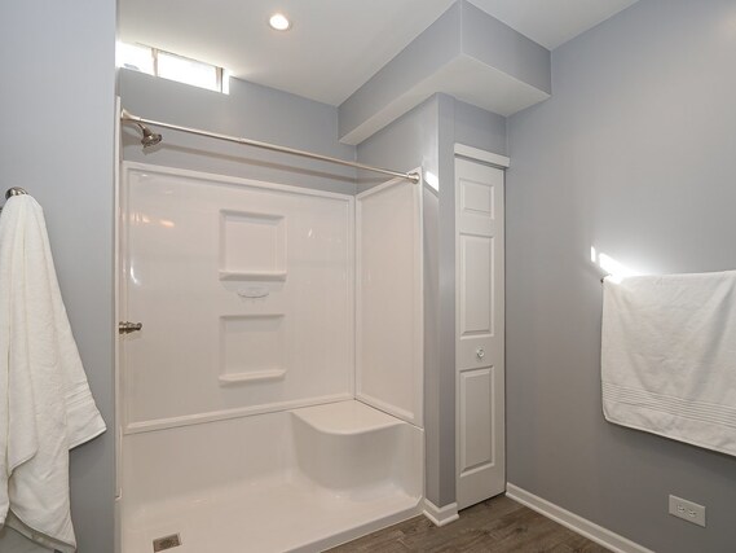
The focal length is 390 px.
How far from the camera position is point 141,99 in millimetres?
2259

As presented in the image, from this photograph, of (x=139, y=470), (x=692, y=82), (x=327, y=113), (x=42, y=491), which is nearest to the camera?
(x=42, y=491)

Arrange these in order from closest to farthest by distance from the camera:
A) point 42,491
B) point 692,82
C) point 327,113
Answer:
point 42,491 → point 692,82 → point 327,113

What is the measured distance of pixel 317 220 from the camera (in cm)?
274

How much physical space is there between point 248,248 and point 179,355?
0.76 m

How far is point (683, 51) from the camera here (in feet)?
5.56

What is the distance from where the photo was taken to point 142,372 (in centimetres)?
219

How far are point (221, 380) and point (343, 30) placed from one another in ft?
6.94

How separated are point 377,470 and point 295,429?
0.60 metres

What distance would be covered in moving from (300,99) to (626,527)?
3124 millimetres

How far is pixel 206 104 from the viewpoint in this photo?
244cm

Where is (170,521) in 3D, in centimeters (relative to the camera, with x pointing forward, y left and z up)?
(209, 106, -130)

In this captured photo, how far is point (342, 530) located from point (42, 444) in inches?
56.8

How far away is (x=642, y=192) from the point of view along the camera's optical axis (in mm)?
1837

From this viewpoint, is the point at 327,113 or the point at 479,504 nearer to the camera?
the point at 479,504

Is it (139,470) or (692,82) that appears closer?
(692,82)

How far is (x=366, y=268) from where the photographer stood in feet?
9.12

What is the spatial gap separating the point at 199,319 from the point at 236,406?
59 cm

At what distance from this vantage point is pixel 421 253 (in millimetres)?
2284

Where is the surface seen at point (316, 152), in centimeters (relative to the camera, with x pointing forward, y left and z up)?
(281, 37, 90)

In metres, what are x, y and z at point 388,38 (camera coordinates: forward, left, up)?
(2.13, -0.11, 1.31)

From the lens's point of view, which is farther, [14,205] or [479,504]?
[479,504]

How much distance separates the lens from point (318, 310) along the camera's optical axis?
8.98 feet
